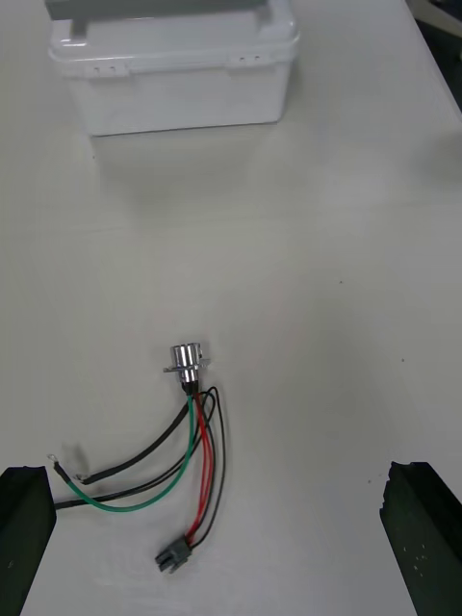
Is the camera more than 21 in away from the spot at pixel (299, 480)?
No.
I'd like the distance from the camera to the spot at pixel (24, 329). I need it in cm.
Estimated at 36.0 cm.
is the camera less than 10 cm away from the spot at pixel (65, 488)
No.
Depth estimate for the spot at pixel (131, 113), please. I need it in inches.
16.9 in from the camera.
